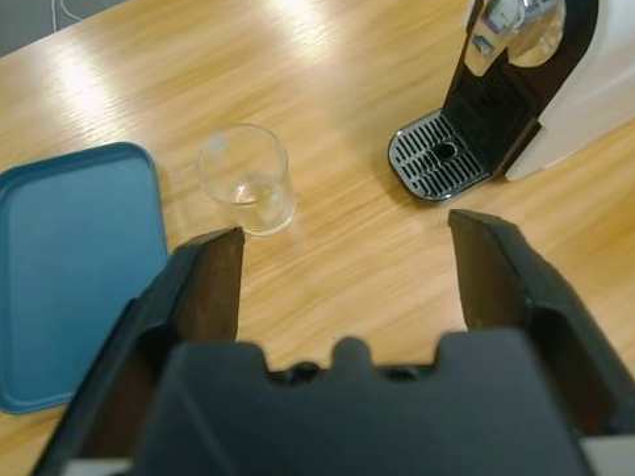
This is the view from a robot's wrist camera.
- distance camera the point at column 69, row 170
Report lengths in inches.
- Around 16.7 inches.
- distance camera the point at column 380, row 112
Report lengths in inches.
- Around 16.4 inches.
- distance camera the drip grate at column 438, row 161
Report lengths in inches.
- Around 14.5 inches.
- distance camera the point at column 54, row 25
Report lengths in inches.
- Around 60.6 inches.
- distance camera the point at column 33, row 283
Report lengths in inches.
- Around 15.2 inches.
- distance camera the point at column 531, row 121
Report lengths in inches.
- Around 11.0 inches.
